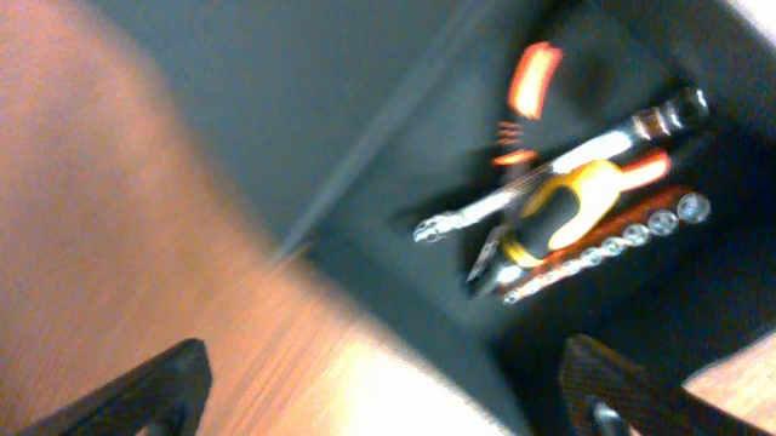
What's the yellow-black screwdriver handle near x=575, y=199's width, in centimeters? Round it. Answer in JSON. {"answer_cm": 3}
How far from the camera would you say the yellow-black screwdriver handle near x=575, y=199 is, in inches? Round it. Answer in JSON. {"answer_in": 8}
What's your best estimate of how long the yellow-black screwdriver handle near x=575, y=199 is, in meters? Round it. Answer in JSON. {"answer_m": 0.07}
